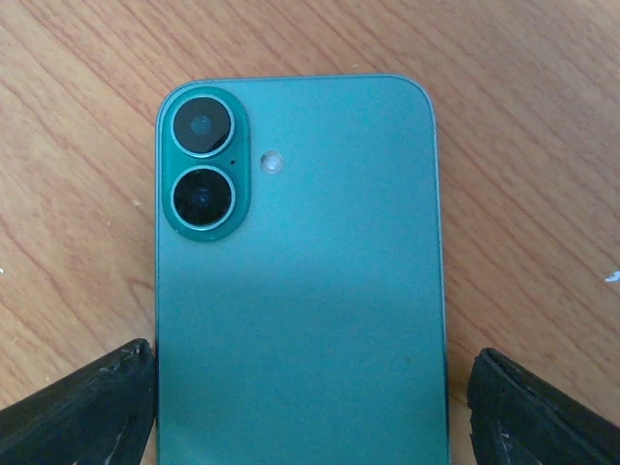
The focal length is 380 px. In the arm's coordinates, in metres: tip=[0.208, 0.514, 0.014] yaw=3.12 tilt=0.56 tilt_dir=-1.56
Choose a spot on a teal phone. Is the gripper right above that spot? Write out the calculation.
Teal phone: pixel (300, 280)
Where the gripper would land: (315, 359)
Offset right in the image ≈ -0.003 m
Offset up in the image ≈ 0.020 m
Image right, in the arm's axes = (cos(yaw), sin(yaw)) = (cos(3.12), sin(3.12)) = (-1.000, 0.022)
Image up, in the arm's axes = (-sin(yaw), cos(yaw)) = (-0.022, -1.000)
Move = offset right · image right + offset up · image up = -0.003 · (-1.000, 0.022) + 0.020 · (-0.022, -1.000) = (0.003, -0.020) m
Goal = tip + move = (0.208, 0.514) + (0.003, -0.020) = (0.211, 0.494) m
Length of the move = √(0.003² + (-0.020)²) = 0.02022 m
Lined up (within 0.02 m)? 0.02022 ≥ 0.02, so no
